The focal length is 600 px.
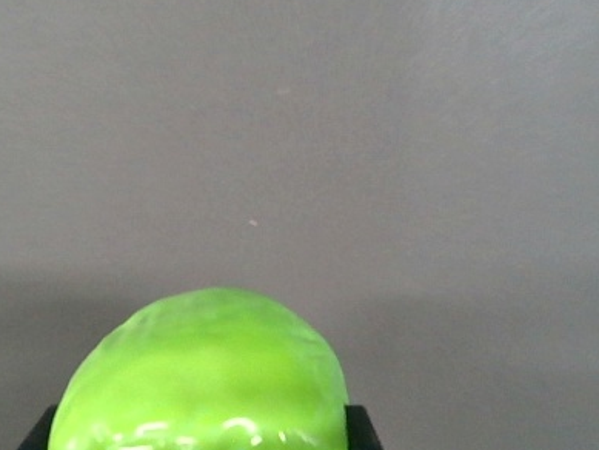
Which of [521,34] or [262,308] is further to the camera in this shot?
[521,34]

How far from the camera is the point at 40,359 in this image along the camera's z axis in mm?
282

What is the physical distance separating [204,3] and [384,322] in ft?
0.56

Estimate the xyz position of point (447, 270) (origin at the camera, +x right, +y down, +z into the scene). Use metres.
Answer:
(0.069, 0.022, 0.293)

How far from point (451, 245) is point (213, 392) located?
19.6 cm

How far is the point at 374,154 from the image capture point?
0.930 feet

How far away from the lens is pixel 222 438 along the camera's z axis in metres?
0.12

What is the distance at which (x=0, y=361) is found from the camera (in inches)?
11.03

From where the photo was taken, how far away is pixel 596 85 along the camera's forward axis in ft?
0.95

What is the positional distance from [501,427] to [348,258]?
0.377ft

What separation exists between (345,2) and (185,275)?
0.479 feet

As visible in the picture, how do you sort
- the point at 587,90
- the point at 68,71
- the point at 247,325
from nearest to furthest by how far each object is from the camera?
the point at 247,325, the point at 68,71, the point at 587,90

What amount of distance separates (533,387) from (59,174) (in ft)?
0.83

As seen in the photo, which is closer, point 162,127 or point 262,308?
point 262,308

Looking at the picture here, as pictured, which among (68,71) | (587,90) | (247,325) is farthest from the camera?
(587,90)

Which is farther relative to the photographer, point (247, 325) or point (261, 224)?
point (261, 224)

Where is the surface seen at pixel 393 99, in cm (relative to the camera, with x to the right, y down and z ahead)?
(4.2, -5.8, 28.1)

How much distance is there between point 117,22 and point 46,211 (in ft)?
0.31

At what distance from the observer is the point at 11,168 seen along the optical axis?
10.61 inches

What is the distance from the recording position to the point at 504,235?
0.962ft

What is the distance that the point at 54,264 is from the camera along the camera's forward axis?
0.28 meters

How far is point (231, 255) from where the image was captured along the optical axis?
0.28 metres

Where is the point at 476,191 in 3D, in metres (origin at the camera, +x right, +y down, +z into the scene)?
(0.082, -0.015, 0.290)
